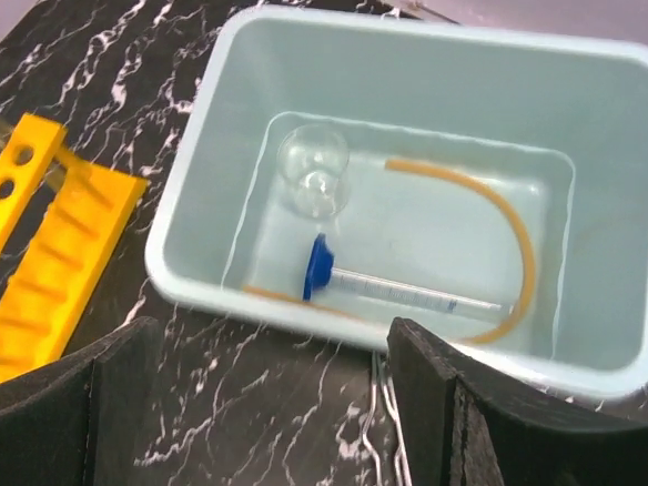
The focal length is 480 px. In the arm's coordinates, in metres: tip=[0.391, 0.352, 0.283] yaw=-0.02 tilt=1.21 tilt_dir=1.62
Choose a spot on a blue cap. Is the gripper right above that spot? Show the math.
Blue cap: pixel (321, 255)
Going straight down, the gripper lands at: (334, 394)
Offset right in the image: about -0.004 m
Offset up in the image: about 0.103 m
Image right, in the arm's axes = (cos(yaw), sin(yaw)) = (cos(-0.02), sin(-0.02)) = (1.000, -0.020)
Image up, in the arm's axes = (-sin(yaw), cos(yaw)) = (0.020, 1.000)
Move = offset right * image right + offset up * image up = -0.004 * (1.000, -0.020) + 0.103 * (0.020, 1.000) = (-0.002, 0.103) m
New position = tip + move = (0.391, 0.352) + (-0.002, 0.103) = (0.389, 0.455) m
Length of the move = sqrt((-0.002)^2 + 0.103^2) = 0.103 m
Lined up (within 0.02 m)? 0.103 >= 0.02, so no
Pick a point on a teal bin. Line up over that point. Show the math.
Teal bin: pixel (533, 111)
Going straight down, the gripper lands at: (334, 394)
Offset right in the image: about 0.158 m
Offset up in the image: about 0.190 m
Image right, in the arm's axes = (cos(yaw), sin(yaw)) = (cos(-0.02), sin(-0.02)) = (1.000, -0.020)
Image up, in the arm's axes = (-sin(yaw), cos(yaw)) = (0.020, 1.000)
Move = offset right * image right + offset up * image up = 0.158 * (1.000, -0.020) + 0.190 * (0.020, 1.000) = (0.162, 0.187) m
New position = tip + move = (0.391, 0.352) + (0.162, 0.187) = (0.553, 0.539) m
Length of the move = sqrt(0.162^2 + 0.187^2) = 0.247 m
Lined up to begin with (within 0.02 m)? 0.247 >= 0.02, so no
